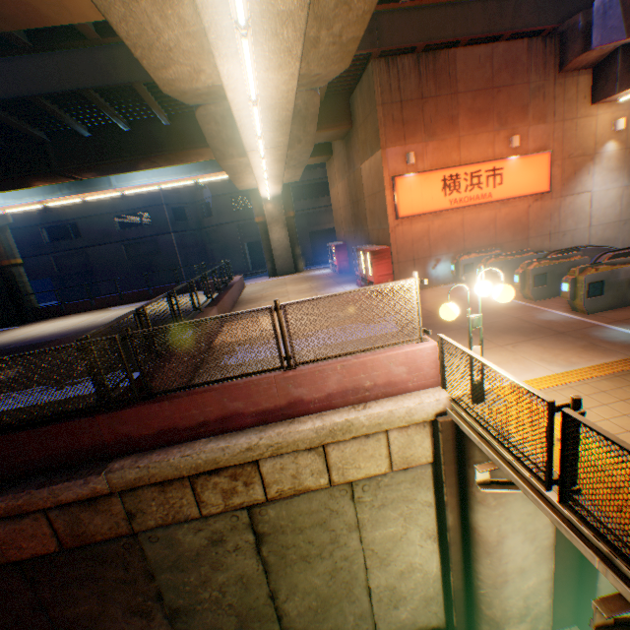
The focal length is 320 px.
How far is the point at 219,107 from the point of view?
418 inches

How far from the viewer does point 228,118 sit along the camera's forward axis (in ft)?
36.9

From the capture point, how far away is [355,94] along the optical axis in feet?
45.6

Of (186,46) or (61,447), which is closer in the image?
(61,447)

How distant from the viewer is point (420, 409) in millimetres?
5578

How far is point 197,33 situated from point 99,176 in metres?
14.0

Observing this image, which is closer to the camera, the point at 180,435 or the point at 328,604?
the point at 180,435

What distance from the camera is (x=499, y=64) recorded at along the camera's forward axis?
39.7 feet

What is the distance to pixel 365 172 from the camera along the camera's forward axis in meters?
14.6

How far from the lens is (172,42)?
5551mm

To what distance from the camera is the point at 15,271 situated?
79.9 feet

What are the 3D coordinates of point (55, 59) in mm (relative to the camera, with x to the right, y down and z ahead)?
(-8620, -8490, 10469)

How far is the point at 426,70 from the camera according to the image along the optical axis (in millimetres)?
11836

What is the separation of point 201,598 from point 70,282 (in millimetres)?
44097

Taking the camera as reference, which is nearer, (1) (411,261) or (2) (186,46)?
(2) (186,46)

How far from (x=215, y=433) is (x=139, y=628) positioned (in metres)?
4.49

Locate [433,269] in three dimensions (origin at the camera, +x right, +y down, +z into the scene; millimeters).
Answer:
(5178, -1998, 13750)

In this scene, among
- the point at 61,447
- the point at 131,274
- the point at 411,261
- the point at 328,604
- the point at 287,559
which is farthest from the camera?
the point at 131,274

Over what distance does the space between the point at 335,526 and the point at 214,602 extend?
291 cm

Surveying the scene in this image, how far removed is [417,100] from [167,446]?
13978 millimetres

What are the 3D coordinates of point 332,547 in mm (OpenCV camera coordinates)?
(348, 4703, 6363)

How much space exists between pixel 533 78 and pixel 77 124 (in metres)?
18.5

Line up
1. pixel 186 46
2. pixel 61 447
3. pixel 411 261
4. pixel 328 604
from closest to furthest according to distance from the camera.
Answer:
pixel 61 447, pixel 186 46, pixel 328 604, pixel 411 261
